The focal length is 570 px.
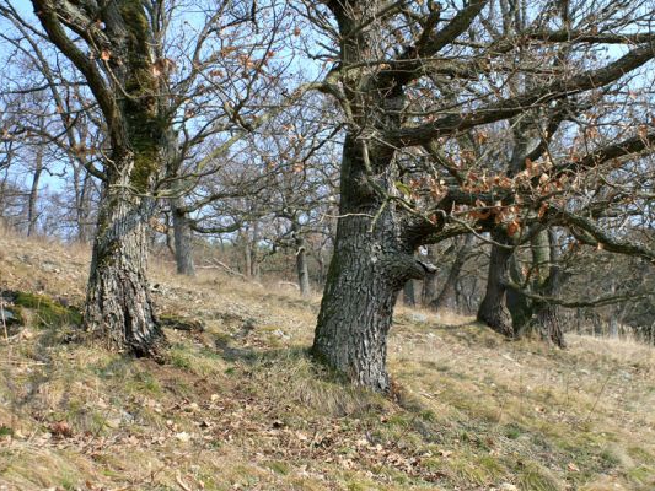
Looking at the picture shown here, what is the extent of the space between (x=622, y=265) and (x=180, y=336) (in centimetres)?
1528

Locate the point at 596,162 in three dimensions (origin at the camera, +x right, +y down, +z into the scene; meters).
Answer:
(2.53, -0.78, 5.31)

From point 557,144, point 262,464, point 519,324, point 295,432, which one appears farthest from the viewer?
point 519,324

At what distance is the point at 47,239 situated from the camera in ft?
46.1

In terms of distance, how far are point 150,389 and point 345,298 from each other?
2283 mm

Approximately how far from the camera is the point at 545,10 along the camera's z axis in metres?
6.57

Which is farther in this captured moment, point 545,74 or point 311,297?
point 311,297

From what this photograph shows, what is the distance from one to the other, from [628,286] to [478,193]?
2394 cm

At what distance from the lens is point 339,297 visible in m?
6.49

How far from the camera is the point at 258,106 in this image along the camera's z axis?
498 centimetres

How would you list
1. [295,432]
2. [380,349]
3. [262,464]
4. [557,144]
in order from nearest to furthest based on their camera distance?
[262,464], [295,432], [380,349], [557,144]

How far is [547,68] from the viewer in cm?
568

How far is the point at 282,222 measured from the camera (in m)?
23.5

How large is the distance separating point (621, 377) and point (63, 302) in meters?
9.54

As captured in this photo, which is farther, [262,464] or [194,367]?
[194,367]

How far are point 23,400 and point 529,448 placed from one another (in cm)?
480

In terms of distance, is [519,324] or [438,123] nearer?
[438,123]

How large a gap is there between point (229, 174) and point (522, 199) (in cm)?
1112

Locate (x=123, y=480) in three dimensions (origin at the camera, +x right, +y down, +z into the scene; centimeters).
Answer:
(-131, 152, 368)

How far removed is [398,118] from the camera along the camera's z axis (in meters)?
6.63

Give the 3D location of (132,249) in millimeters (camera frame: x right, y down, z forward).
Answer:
(-2065, 46, 6042)

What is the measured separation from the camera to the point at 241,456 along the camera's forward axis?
4649 millimetres

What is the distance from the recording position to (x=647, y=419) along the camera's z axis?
309 inches
